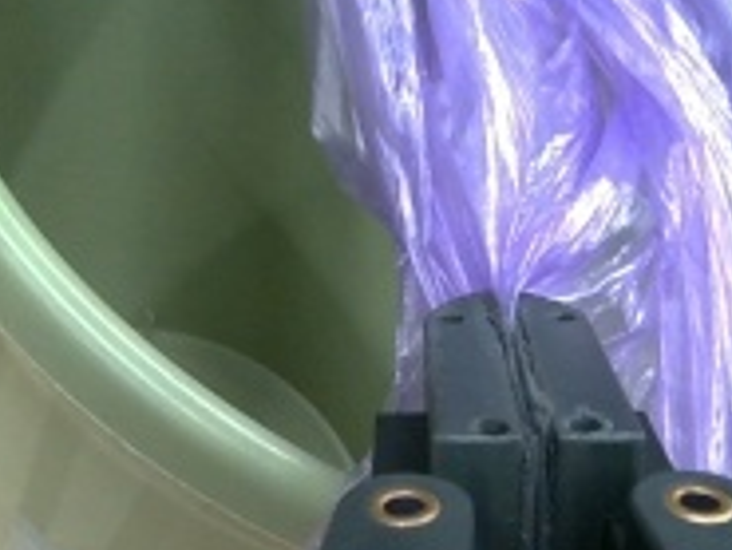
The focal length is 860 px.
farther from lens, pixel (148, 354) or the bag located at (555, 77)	the bag located at (555, 77)
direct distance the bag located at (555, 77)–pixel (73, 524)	4.6 in
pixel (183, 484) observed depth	4.5 in
